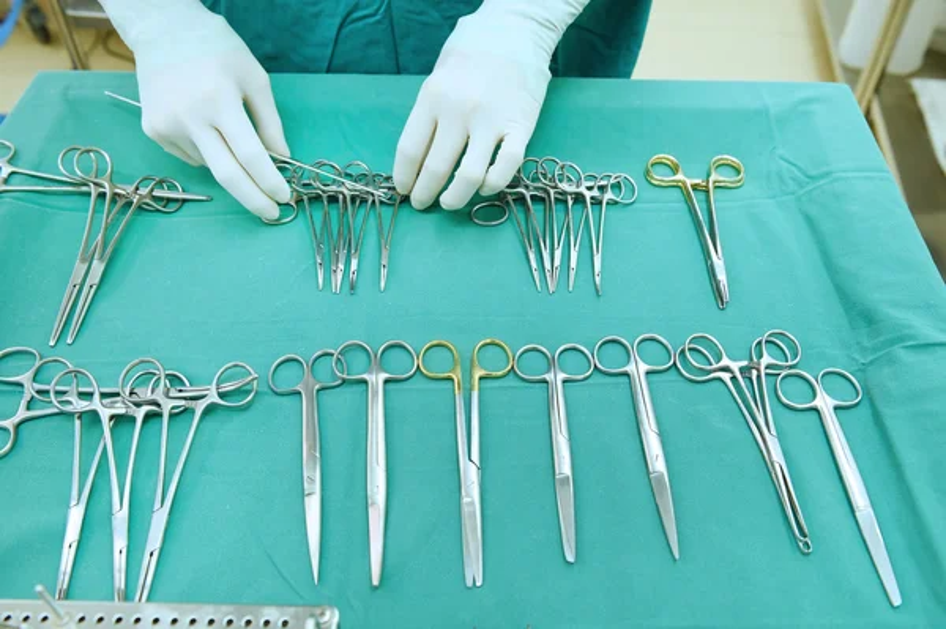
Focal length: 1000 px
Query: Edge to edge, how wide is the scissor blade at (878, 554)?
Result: Something like 10 mm.
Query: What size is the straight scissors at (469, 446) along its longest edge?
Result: Roughly 156 mm at its longest.
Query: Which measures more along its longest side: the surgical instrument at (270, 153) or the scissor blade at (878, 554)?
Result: Larger one: the surgical instrument.
